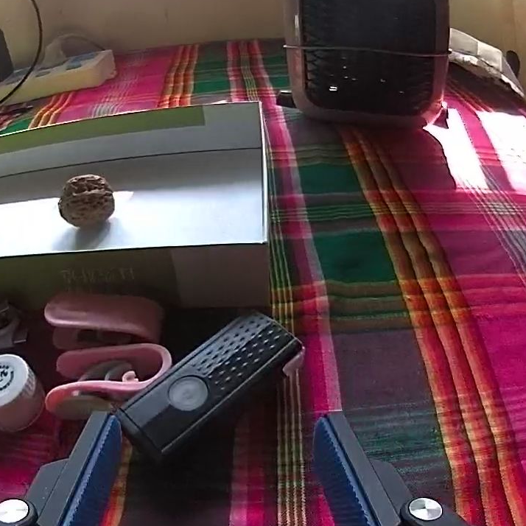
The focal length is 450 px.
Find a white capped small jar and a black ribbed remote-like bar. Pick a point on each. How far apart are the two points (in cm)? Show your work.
White capped small jar: pixel (6, 389), depth ≈ 15.7 cm
Black ribbed remote-like bar: pixel (212, 381), depth ≈ 14.7 cm
Offset across the image ≈ 7.8 cm
Depth offset = 15.7 - 14.7 = 1.0 cm
Straight-line distance = √(offset across the image² + depth offset²) = √(7.8² + 1.0²) = 7.9 cm
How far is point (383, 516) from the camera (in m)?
0.073
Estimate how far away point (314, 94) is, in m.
0.296
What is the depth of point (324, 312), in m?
0.189
